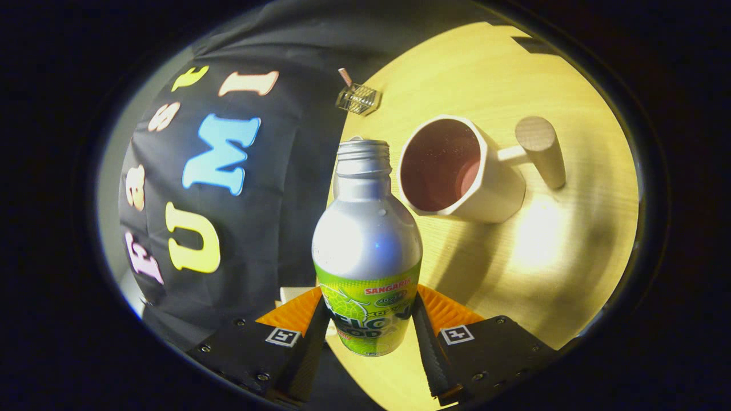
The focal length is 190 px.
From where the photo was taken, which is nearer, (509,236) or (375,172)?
(375,172)

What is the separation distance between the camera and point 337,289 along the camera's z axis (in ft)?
0.298

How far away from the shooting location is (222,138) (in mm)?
506

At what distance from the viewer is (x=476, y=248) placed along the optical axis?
198 millimetres

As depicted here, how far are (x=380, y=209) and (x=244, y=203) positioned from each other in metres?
0.693

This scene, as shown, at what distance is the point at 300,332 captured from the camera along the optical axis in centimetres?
7.1

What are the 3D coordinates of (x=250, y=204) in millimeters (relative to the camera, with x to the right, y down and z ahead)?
(-454, -39, 599)

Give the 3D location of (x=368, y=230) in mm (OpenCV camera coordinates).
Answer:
(-1, 9, 85)

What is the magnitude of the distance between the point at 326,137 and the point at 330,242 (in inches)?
29.32

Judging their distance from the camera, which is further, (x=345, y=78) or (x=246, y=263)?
(x=246, y=263)

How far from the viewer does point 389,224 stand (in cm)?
8.8

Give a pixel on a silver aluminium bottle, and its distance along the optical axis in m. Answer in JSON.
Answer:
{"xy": [365, 228], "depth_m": 0.085}

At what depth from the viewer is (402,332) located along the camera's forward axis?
120 mm

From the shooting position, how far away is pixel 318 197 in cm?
72.2

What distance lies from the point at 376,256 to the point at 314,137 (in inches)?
29.44

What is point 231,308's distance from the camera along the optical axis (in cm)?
55.1

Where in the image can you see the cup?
[457, 171]

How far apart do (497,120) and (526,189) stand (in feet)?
0.359

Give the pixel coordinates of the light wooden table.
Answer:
(542, 257)
